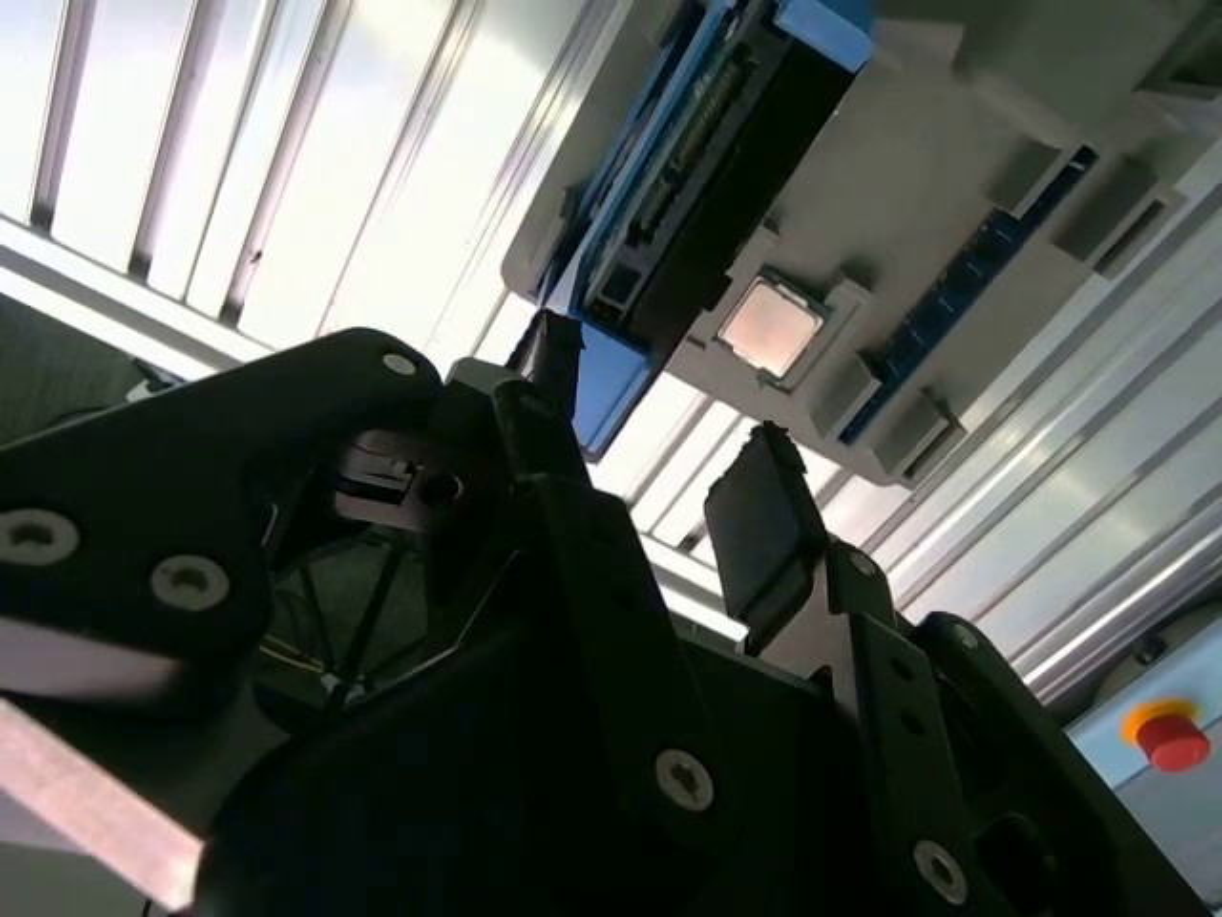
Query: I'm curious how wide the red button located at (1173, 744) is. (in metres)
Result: 0.027 metres
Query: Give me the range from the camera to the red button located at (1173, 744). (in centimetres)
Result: I'd say 37.5 centimetres.
